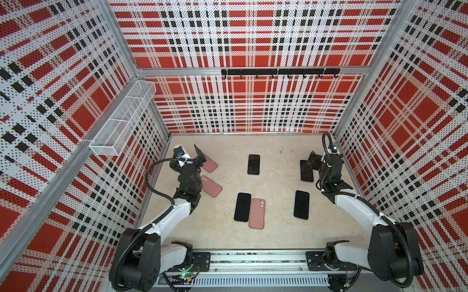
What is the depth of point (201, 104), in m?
1.103
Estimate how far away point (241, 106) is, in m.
1.124
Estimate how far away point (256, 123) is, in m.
1.248
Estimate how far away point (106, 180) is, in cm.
73.2
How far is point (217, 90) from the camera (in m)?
1.029
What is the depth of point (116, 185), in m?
0.790
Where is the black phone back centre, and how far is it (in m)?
(253, 161), 1.069 m
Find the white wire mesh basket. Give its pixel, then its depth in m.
(114, 135), 0.711 m
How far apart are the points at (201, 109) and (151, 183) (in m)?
0.539
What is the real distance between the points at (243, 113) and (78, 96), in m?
0.795
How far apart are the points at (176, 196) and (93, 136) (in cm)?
37.0
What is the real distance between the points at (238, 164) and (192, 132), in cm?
45.9
